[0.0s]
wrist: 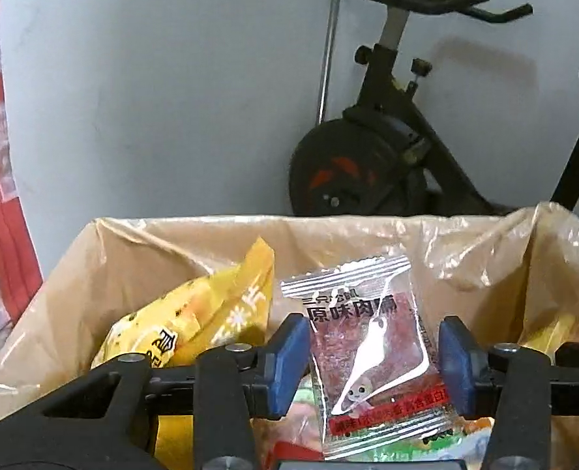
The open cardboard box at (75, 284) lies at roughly 22 cm from the camera.
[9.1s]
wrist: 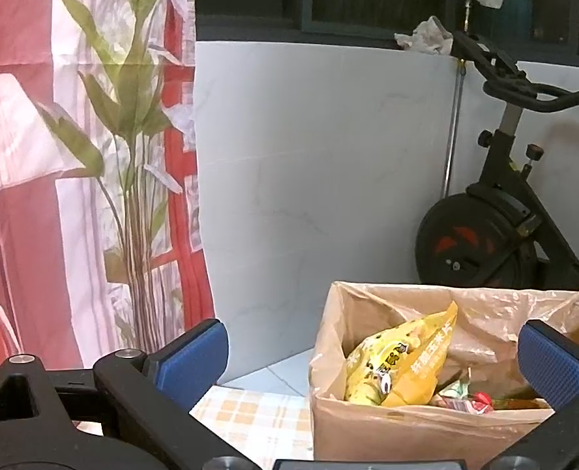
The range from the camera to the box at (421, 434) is 28 cm.
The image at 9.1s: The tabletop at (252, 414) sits 60 cm from the camera.
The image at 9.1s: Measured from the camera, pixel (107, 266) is 67 cm away.
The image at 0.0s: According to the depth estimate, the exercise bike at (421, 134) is 121 cm from the camera.
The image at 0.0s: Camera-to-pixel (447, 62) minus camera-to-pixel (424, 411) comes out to 121 cm.
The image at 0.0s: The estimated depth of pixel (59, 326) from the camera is 19 cm.
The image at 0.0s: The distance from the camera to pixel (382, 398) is 14 cm.
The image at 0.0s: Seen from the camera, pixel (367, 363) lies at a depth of 15 cm.
